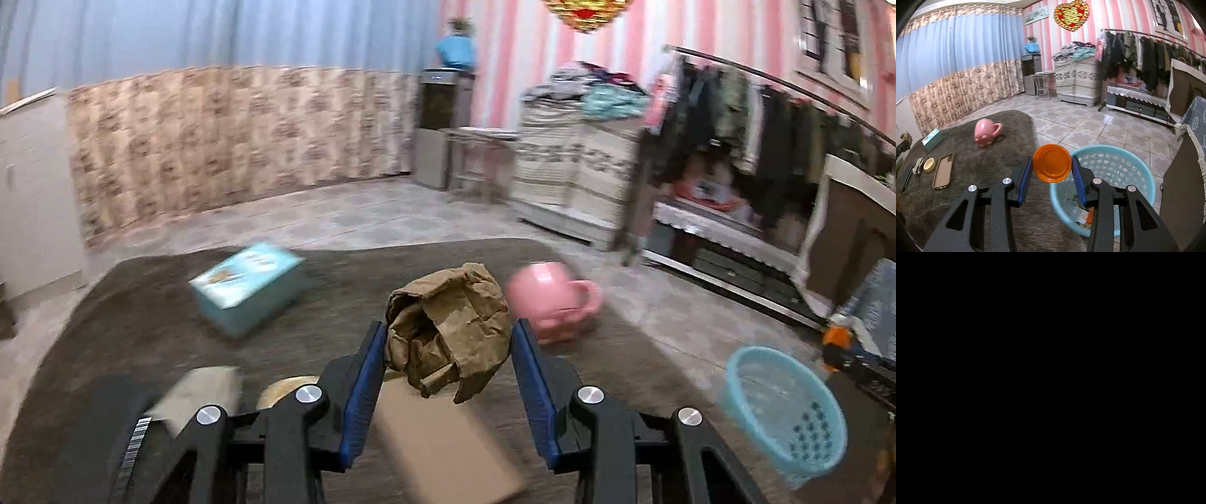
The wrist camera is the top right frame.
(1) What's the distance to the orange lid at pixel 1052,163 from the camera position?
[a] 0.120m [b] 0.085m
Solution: [a]
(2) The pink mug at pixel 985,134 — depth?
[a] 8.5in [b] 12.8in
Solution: [b]
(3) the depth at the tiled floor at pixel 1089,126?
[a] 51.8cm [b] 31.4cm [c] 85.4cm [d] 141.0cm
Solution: [d]
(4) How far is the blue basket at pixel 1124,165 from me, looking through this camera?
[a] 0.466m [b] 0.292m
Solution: [b]
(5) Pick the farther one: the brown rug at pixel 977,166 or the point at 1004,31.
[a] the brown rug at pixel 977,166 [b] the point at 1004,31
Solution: [b]
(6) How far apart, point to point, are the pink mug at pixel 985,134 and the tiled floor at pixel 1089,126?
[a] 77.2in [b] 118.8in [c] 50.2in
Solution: [c]
